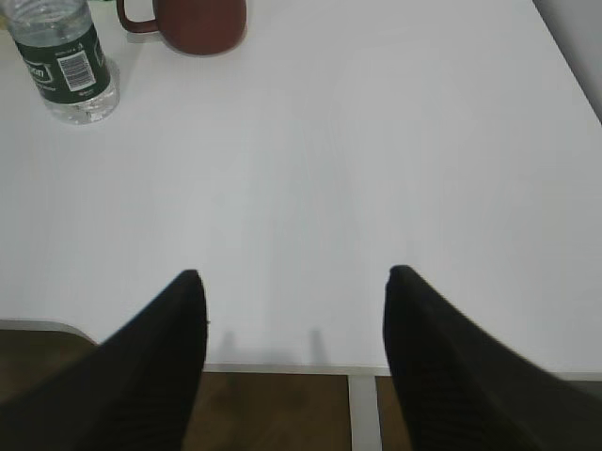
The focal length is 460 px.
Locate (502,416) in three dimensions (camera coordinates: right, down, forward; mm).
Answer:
(27, 28, 62)

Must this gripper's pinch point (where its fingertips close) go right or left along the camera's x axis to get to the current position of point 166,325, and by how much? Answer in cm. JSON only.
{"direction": "left", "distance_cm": 2.5}

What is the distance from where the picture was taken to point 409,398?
0.338ft

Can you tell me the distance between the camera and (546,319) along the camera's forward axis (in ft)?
1.109

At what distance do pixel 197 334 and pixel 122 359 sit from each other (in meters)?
0.031

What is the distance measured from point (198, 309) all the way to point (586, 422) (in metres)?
0.079

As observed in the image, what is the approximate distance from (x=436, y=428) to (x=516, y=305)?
0.290 metres

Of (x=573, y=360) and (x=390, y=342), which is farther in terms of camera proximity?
(x=573, y=360)

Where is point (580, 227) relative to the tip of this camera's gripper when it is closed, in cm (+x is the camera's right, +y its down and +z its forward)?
(23.3, -0.9, 26.7)

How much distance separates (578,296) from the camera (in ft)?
1.149

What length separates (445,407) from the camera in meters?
0.083

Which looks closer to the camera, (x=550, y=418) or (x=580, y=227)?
(x=550, y=418)

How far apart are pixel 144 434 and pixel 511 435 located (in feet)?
0.176

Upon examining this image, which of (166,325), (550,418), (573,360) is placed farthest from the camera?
(573,360)

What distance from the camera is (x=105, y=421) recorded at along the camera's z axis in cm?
6.0

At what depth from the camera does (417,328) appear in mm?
96

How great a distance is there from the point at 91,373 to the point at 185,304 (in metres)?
0.027

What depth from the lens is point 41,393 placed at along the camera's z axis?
67 mm

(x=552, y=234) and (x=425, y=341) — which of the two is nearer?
(x=425, y=341)

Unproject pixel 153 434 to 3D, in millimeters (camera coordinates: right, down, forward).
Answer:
(-25, 38, 78)

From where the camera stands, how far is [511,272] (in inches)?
14.18

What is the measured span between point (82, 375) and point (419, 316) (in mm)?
63

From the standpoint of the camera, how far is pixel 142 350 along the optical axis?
0.261ft

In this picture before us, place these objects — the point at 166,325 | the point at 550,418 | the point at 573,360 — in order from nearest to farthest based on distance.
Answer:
the point at 550,418
the point at 166,325
the point at 573,360

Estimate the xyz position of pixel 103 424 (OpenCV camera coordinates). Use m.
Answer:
(-0.025, 0.028, 0.059)

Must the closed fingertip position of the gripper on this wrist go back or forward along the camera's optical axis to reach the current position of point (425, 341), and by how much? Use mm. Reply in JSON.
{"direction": "back", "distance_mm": 29}

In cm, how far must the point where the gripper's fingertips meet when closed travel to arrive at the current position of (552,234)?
33.4
